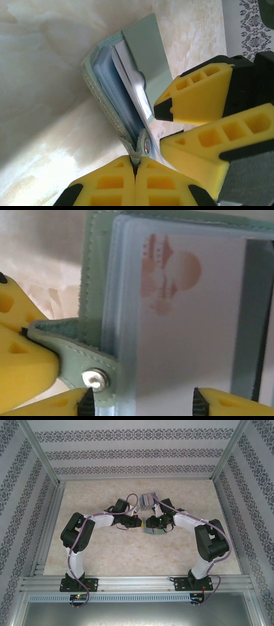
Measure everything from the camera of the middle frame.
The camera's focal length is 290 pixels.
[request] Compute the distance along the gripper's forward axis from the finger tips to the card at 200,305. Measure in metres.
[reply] about 0.015 metres
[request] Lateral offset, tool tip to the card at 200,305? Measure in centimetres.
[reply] right: 1.9 centimetres
